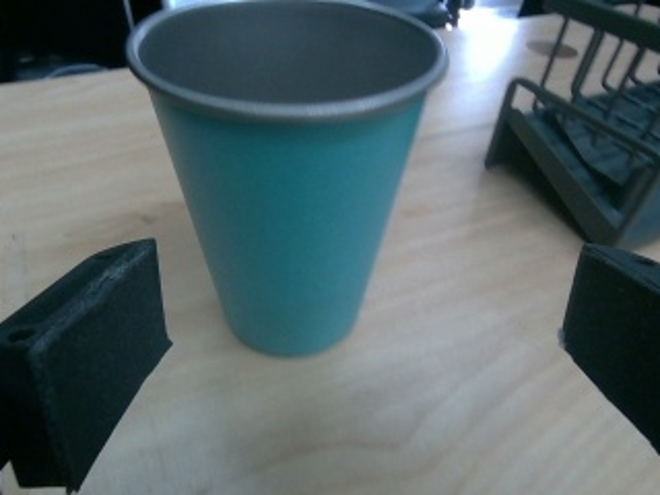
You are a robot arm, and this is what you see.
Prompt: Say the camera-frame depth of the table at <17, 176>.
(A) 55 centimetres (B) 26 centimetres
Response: B

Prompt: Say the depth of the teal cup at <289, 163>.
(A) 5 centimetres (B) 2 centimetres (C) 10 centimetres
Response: C

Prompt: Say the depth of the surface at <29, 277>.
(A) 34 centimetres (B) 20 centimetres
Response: B

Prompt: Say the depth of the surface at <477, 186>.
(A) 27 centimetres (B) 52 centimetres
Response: A

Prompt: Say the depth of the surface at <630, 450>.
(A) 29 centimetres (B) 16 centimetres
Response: B

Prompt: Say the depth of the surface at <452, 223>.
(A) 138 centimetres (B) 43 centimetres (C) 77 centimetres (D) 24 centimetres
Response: D

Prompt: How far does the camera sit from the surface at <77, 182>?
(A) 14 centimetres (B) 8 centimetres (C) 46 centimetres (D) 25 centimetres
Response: D

